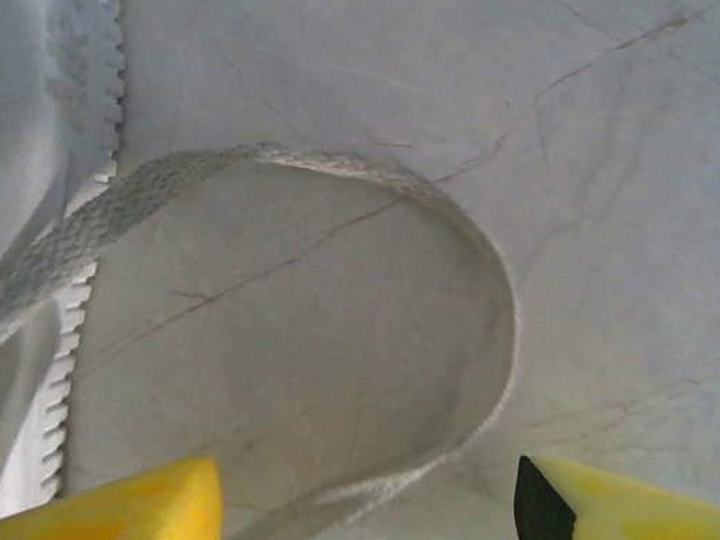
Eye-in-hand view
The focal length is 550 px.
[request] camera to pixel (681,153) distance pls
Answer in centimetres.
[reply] 9.5 cm
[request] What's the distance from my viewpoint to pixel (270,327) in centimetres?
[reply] 10.4 cm
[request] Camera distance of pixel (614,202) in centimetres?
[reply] 9.7 cm
